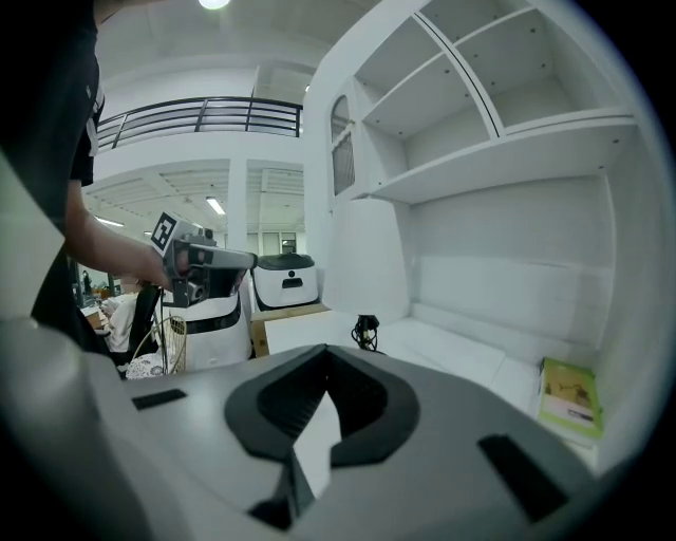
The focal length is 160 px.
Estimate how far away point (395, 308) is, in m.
0.234
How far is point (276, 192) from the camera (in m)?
3.294
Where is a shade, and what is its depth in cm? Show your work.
Location: (364, 282)
Opposite edges: (363, 314), (379, 200)
Apparent size = √((379 - 363)² + (314 - 200)²) = 115 px
Actual size ≈ 17.3 cm
Depth = focal length × actual size / apparent size = 160 × 17.3 / 115 = 24.1 cm
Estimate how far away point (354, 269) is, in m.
0.234
